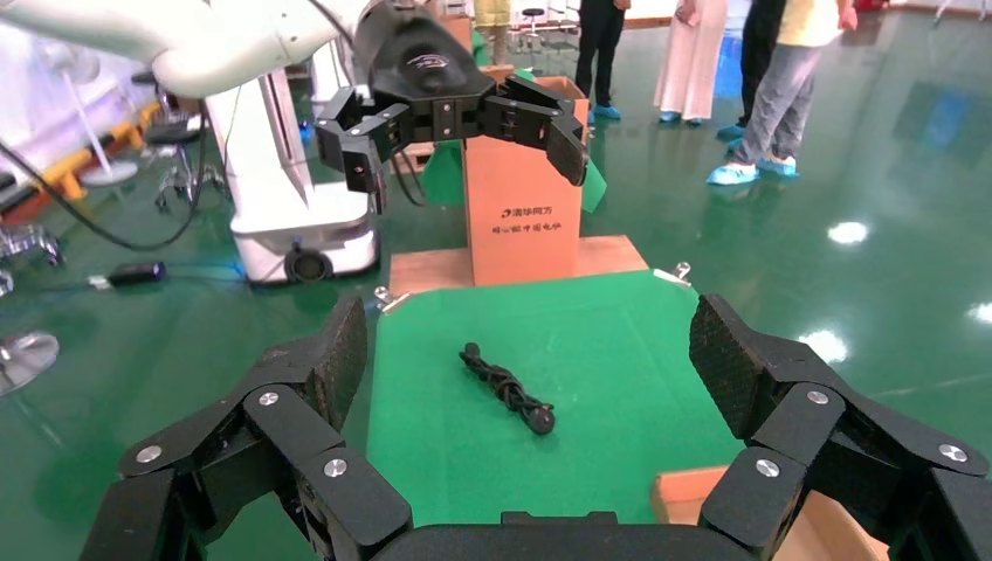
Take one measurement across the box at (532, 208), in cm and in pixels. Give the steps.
Physical span ≈ 40.3 cm
Endpoints: (467, 211), (581, 207)
Span in pixels = √((581 − 467)² + (211 − 207)²) = 114 px
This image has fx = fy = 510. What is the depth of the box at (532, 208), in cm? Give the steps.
Distance = focal length × physical span ÷ span in pixels = 510 × 40.3 ÷ 114 = 180.3 cm
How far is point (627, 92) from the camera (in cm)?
490.0
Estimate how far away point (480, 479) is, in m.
0.64
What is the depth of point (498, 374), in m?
0.77
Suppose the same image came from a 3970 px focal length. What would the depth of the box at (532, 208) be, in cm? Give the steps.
Distance = focal length × physical span ÷ span in pixels = 3970 × 40.3 ÷ 114 = 1403.4 cm
